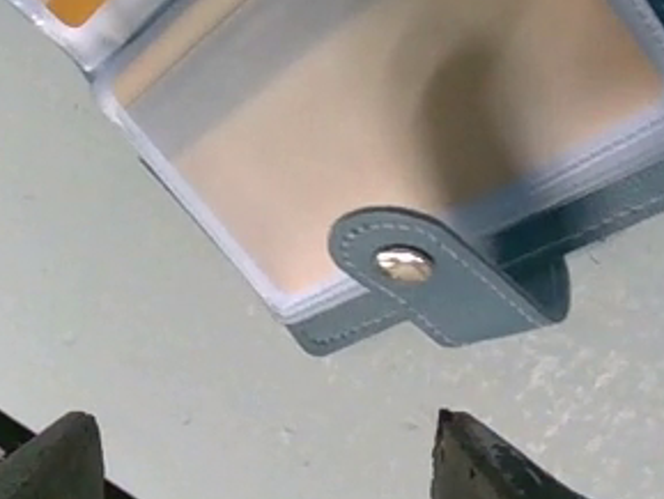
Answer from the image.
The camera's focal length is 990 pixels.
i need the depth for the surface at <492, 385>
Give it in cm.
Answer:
It's 20.7 cm away.
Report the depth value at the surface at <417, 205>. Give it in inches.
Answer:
I'd say 6.8 in.
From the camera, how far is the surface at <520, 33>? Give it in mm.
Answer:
Estimated at 147 mm.
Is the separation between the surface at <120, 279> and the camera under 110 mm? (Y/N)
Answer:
N
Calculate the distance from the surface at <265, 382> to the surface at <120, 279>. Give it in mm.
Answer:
It's about 43 mm.
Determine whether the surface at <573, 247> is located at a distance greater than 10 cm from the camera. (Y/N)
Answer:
Y
